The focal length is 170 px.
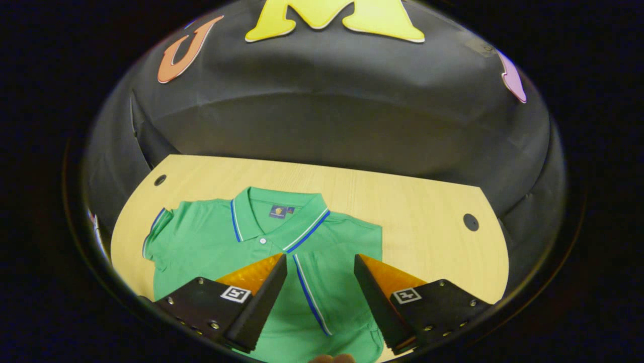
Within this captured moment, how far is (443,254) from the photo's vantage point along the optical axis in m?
0.198

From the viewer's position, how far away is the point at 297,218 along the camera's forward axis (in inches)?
10.21

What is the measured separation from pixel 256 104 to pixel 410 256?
44.1 centimetres

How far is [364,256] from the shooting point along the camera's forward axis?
0.135 metres

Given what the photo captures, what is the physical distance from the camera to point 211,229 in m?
0.228

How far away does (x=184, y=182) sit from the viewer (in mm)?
332

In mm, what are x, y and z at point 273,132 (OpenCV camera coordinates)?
(-113, -140, 341)

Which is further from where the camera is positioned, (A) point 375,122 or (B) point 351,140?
(B) point 351,140

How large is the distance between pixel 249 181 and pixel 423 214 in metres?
0.378

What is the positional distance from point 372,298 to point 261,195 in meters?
0.273

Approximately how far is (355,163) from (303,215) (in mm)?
194

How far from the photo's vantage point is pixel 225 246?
0.683 ft

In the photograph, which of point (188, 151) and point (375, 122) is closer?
point (375, 122)

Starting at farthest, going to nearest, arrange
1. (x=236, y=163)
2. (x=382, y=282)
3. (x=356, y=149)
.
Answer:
(x=236, y=163)
(x=356, y=149)
(x=382, y=282)

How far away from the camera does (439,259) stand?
0.627 ft

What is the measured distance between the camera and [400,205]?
0.960ft

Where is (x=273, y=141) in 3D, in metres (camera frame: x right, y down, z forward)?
(-0.118, -0.120, 0.363)

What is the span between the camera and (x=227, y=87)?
10.06 inches

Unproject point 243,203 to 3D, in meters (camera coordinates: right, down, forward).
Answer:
(-0.145, 0.037, 0.272)

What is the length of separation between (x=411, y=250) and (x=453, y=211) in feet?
0.558

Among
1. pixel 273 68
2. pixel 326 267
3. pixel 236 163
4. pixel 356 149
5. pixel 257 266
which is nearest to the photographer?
pixel 257 266

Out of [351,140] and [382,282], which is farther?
[351,140]

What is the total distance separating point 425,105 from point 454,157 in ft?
0.566
